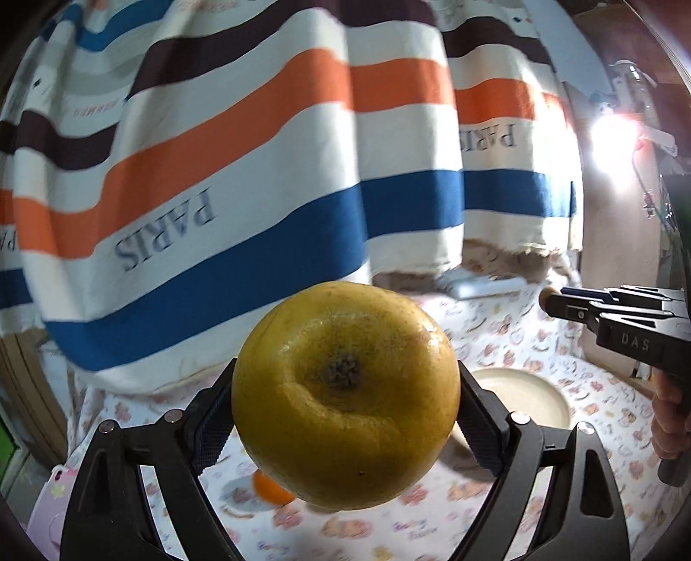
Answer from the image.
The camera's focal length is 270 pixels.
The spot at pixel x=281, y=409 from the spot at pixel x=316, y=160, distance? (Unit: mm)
180
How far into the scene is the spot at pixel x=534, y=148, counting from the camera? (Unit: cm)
25.5
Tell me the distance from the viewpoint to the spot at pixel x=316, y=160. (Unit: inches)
7.4
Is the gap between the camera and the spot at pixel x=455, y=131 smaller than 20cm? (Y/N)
N.
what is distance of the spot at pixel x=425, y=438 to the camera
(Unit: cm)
6.4
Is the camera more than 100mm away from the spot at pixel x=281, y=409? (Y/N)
N.
